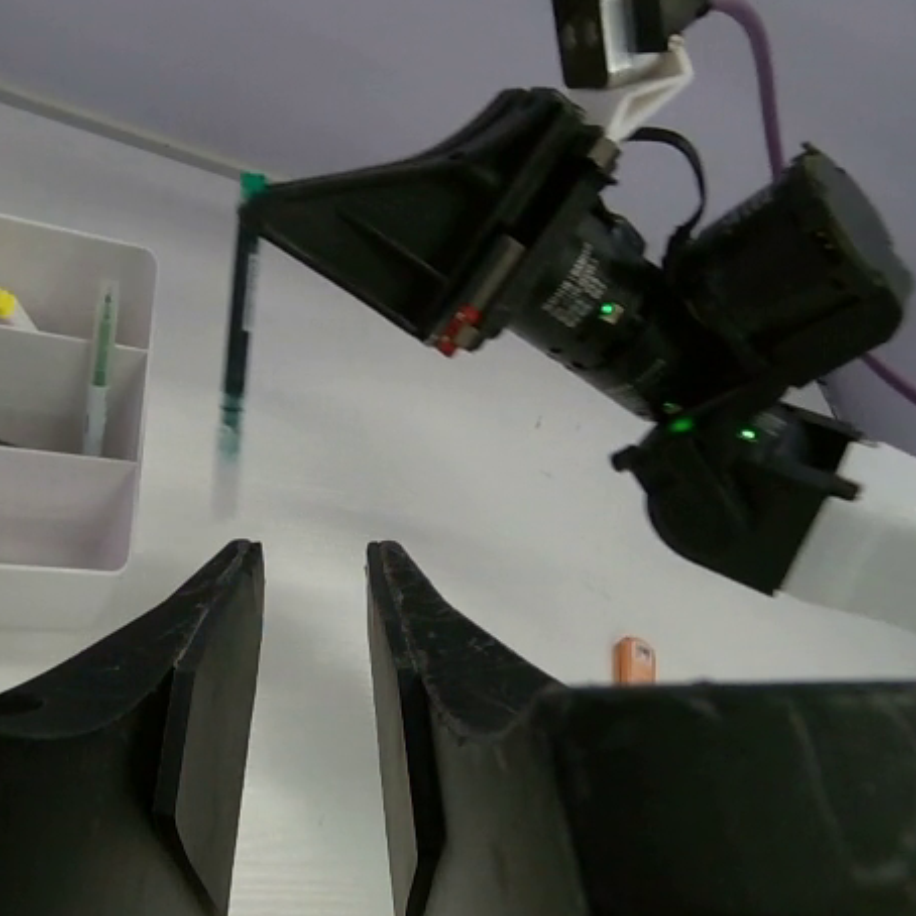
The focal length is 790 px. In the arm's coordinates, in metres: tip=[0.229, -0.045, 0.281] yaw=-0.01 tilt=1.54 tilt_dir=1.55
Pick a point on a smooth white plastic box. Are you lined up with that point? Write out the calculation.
Smooth white plastic box: pixel (17, 535)
Spot straight below the gripper: (79, 846)
Error right in the image ≈ -0.059 m
Error up in the image ≈ 0.133 m
Image right, in the arm's axes = (cos(yaw), sin(yaw)) = (cos(-0.01), sin(-0.01)) = (1.000, -0.010)
Image up, in the arm's axes = (-sin(yaw), cos(yaw)) = (0.010, 1.000)
Move = error right · image right + error up · image up = -0.059 · (1.000, -0.010) + 0.133 · (0.010, 1.000) = (-0.058, 0.134) m
New position = tip + move = (0.229, -0.045) + (-0.058, 0.134) = (0.171, 0.089) m
Length of the move = √((-0.058)² + 0.134²) = 0.146 m
Lined up (within 0.02 m)? 0.146 ≥ 0.02, so no
